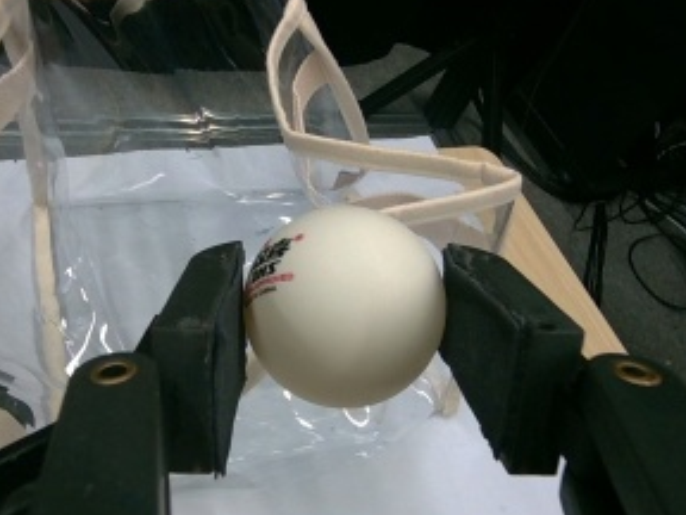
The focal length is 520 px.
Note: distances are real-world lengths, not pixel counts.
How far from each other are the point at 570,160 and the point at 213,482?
59.66 inches

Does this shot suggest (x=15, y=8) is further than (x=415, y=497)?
No

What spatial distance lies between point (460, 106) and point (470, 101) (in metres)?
0.029

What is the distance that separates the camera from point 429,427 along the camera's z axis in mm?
353

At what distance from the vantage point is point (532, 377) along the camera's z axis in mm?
73

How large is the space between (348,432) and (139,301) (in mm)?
161

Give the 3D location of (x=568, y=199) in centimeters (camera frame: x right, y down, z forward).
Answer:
(66.5, -17.4, 159.2)

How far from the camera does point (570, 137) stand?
1.497 m

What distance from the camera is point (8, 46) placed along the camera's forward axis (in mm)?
190

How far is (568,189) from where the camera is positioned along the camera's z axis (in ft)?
5.178

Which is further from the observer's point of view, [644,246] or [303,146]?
[644,246]

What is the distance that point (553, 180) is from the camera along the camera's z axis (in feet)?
5.188

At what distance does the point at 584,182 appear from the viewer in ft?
5.121

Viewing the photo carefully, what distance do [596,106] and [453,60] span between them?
385 mm

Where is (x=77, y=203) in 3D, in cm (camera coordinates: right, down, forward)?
(-19.0, -3.9, 35.5)

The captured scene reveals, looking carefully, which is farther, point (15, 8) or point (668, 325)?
point (668, 325)

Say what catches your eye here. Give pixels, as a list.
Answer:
- white ball [344, 303]

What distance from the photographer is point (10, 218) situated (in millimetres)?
333
